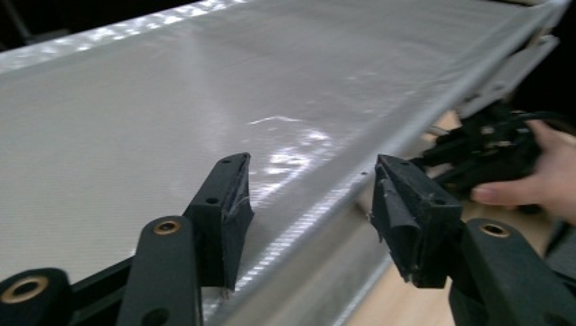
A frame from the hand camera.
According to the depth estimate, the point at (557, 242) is 12 inches from the camera.
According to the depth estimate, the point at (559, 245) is 12 inches from the camera.
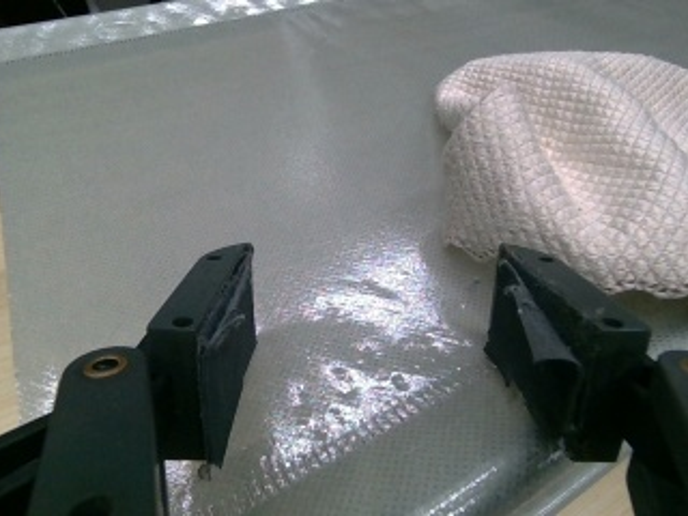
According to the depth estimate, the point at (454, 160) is 6 inches from the camera.
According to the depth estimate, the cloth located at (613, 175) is 5 inches from the camera.
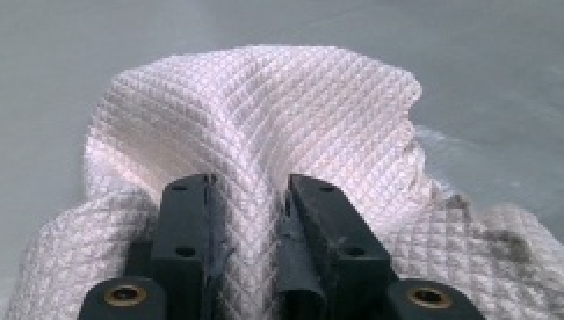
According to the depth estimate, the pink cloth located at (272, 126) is 5 inches from the camera.
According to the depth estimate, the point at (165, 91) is 5 inches from the camera.
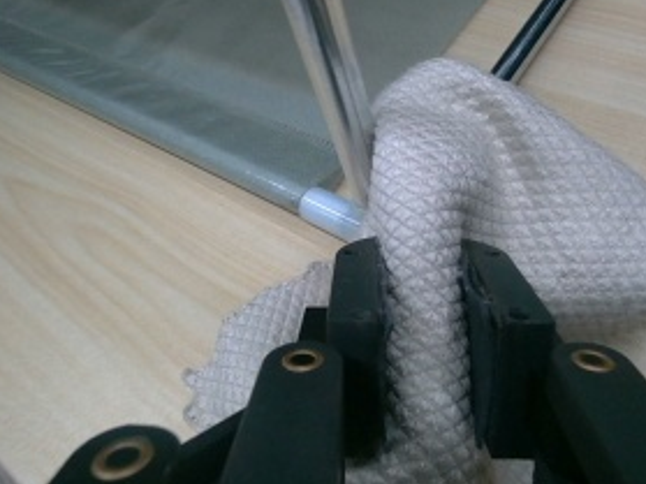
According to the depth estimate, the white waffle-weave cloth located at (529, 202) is 4 inches from the camera.
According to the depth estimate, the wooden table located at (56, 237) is 8 inches from the camera.
